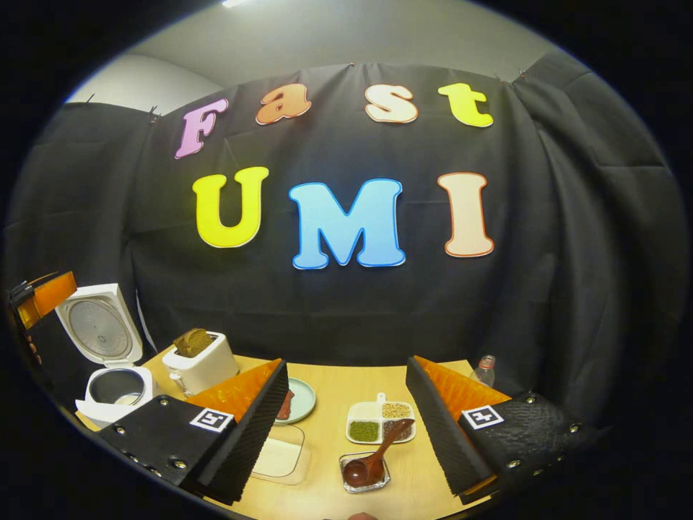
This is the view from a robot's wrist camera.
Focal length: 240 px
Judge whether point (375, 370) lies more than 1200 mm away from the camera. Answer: No.
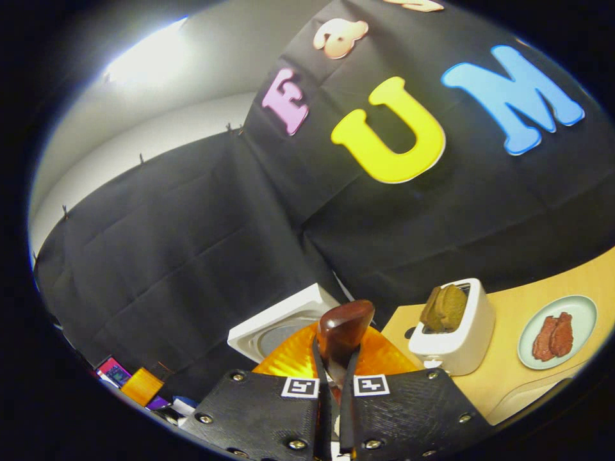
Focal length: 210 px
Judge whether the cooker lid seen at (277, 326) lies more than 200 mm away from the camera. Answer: Yes.
